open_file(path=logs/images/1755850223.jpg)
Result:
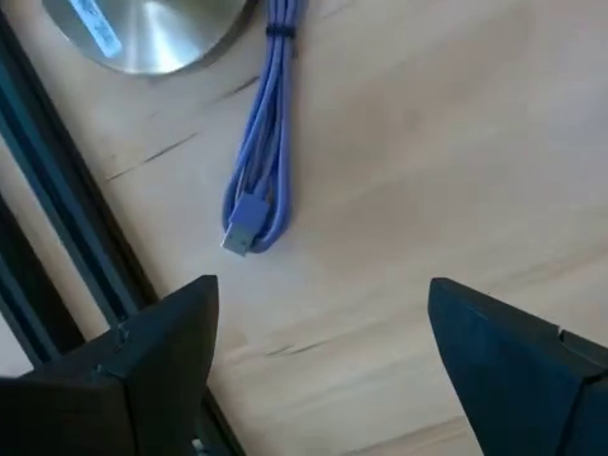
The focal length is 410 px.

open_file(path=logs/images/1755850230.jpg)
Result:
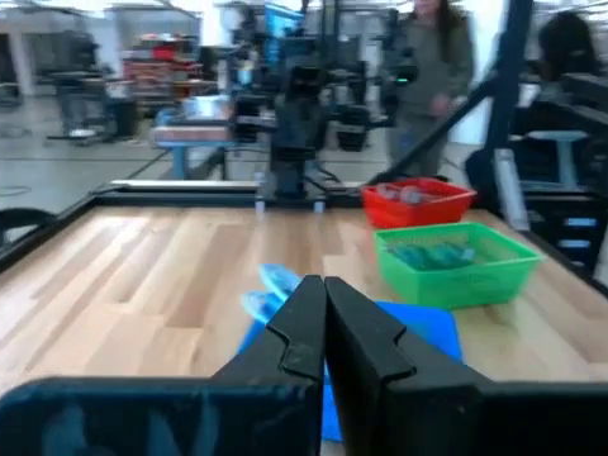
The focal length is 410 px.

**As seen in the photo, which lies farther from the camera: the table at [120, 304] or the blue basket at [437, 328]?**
The table.

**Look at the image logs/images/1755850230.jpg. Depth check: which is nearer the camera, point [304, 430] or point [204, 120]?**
Point [304, 430].

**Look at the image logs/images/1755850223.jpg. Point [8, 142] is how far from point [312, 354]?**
18.7 cm.

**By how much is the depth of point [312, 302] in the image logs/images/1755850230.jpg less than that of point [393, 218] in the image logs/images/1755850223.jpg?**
10.7 cm.

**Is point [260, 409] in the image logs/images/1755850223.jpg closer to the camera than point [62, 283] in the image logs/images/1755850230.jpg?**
Yes.

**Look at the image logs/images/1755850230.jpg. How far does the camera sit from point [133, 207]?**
78.0 cm.

